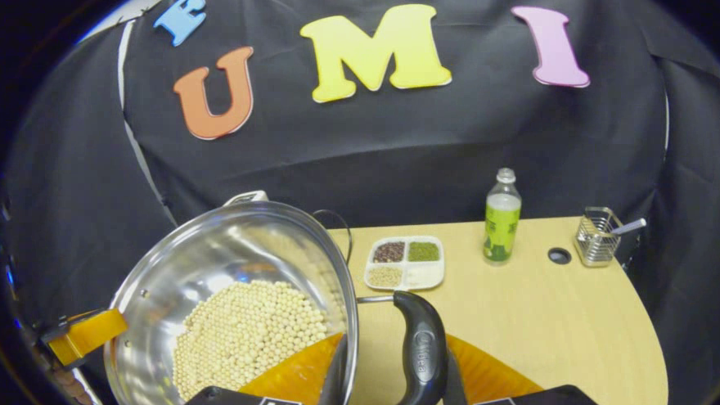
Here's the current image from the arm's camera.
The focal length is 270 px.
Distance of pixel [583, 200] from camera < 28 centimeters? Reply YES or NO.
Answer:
NO
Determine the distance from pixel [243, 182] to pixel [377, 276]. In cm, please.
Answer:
about 55.3 centimeters
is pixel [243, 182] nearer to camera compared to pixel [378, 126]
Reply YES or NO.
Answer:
NO
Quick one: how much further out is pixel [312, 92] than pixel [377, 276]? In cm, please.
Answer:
about 14.0 centimeters
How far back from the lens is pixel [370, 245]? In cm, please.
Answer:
about 61.5 centimeters
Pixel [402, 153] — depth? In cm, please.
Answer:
about 69.0 centimeters
